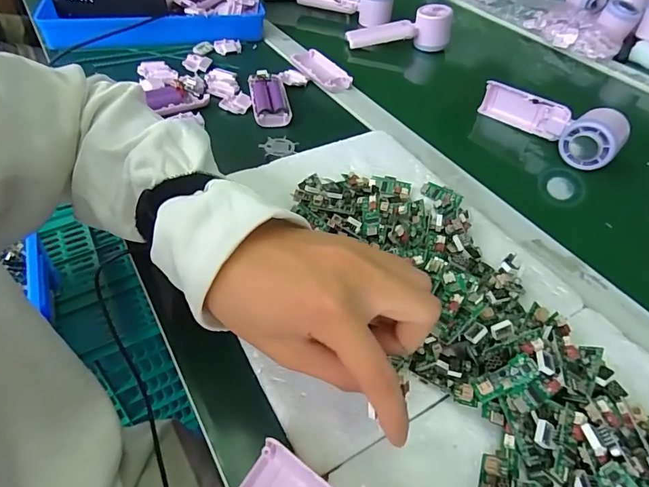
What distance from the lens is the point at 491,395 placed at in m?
0.270

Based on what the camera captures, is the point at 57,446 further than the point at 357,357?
Yes

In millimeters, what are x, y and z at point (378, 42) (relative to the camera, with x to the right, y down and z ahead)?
(84, -319, 675)

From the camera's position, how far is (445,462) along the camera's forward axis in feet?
0.856

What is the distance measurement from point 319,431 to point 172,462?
0.197 meters

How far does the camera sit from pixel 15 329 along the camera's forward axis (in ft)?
0.875

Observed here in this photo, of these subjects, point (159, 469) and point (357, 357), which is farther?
point (159, 469)

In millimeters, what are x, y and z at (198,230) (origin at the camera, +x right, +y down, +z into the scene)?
(-69, -7, 234)

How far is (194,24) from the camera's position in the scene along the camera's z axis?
0.616 m

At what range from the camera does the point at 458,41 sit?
3.352 ft

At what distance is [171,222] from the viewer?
0.790 feet

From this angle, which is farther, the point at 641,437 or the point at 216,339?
the point at 216,339

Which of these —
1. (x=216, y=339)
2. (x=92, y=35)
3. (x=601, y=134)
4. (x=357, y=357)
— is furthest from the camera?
(x=92, y=35)

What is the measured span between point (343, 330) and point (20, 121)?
0.235 meters

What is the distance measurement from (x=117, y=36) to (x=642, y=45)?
0.803 m

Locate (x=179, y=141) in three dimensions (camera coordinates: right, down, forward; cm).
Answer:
(-9.8, -6.9, 28.5)

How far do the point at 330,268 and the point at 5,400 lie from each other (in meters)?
0.229

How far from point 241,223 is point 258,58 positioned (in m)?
0.486

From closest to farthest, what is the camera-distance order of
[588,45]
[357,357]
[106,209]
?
[357,357], [106,209], [588,45]

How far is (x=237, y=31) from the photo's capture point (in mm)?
637

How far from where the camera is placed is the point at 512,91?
53.0cm

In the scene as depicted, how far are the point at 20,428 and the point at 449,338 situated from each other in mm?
286

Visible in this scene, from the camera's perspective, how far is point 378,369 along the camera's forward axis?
210 mm
